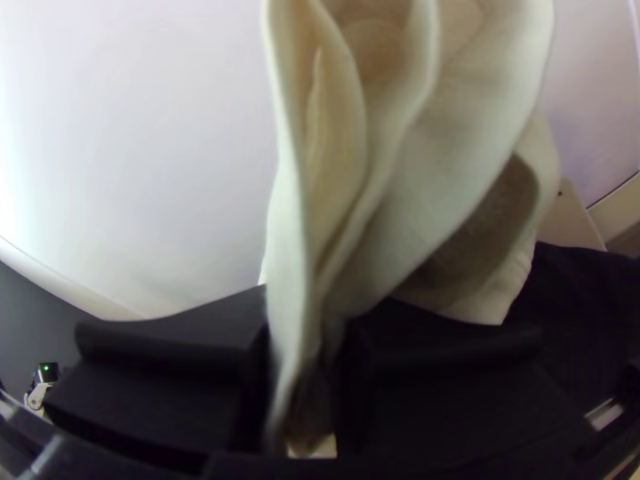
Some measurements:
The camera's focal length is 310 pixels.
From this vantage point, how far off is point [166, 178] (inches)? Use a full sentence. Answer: Point [166, 178] lies at roughly 20.1 in from the camera.
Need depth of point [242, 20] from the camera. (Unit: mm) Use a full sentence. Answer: From the viewpoint of this photo, point [242, 20] is 289 mm away.
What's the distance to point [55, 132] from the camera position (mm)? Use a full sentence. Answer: The camera is separated from point [55, 132] by 406 mm.
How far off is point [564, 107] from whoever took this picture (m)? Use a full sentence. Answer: In this image, the depth of point [564, 107] is roughly 0.342 m.
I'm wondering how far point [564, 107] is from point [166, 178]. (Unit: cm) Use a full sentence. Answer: From point [166, 178] to point [564, 107] it is 71.6 cm.
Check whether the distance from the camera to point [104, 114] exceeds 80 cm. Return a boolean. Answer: false
